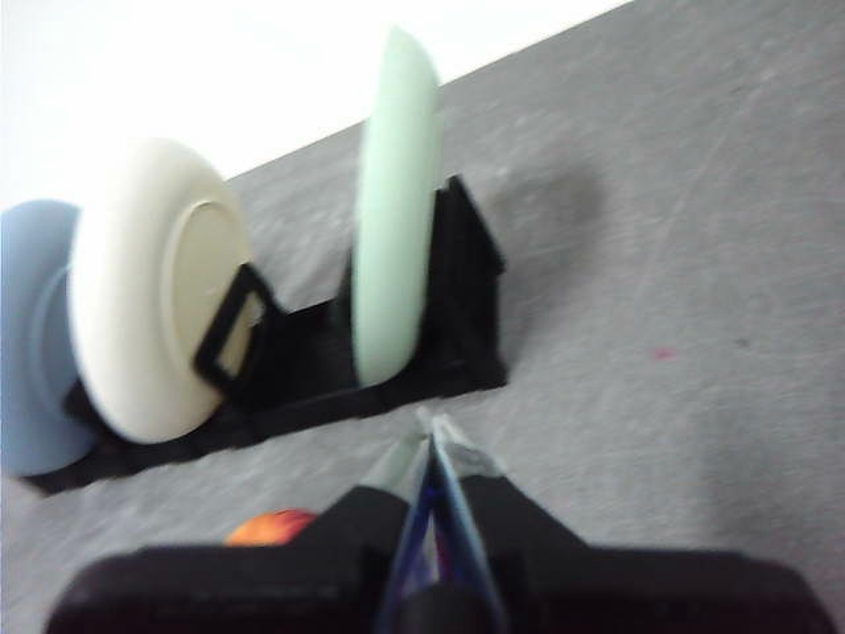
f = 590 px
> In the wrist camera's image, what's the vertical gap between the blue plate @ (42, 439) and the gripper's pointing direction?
14.9 centimetres down
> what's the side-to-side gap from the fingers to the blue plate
26.0 centimetres left
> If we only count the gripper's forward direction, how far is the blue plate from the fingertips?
22.7 centimetres
